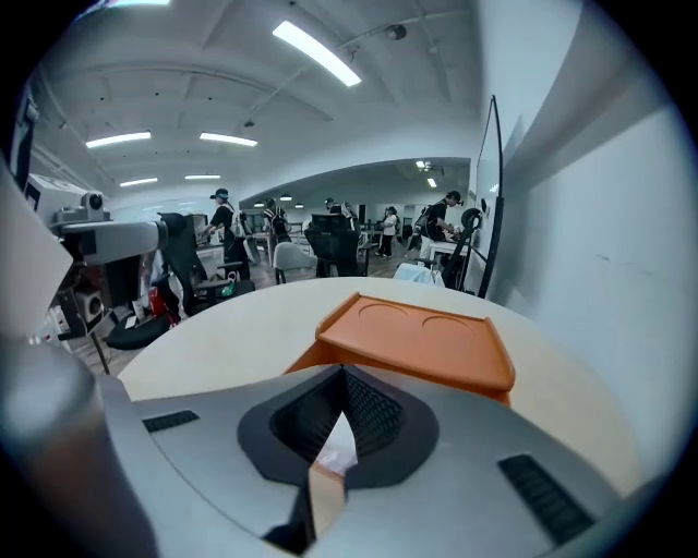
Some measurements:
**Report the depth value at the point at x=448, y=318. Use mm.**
around 255 mm

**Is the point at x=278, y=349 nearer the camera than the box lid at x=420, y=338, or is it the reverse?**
the box lid at x=420, y=338

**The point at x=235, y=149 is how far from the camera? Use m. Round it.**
around 3.62 m

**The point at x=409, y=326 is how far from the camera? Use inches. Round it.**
around 10 in

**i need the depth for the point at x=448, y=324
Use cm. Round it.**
around 24 cm

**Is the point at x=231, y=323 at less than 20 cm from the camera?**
no

